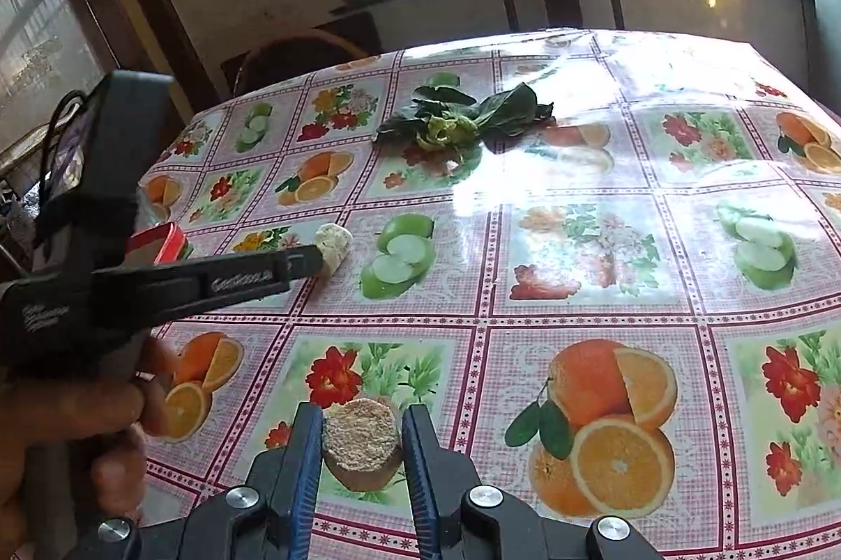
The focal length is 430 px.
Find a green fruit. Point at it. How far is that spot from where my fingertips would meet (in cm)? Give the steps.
Where the fingertips would meet: pixel (362, 422), depth ≈ 12.9 cm
Green fruit: pixel (411, 223), depth ≈ 31.4 cm
Forward = object depth − fingertip depth = 31.4 − 12.9 = 18.5 cm
Right of the fingertips ≈ 3.8 cm
Down from the fingertips ≈ -9.7 cm
Distance = √(forward² + right² + down²) = √(18.5² + 3.8² + (-9.7)²) = 21.2 cm
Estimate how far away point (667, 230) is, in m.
0.223
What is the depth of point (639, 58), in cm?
34.5
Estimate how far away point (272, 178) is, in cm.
46.0
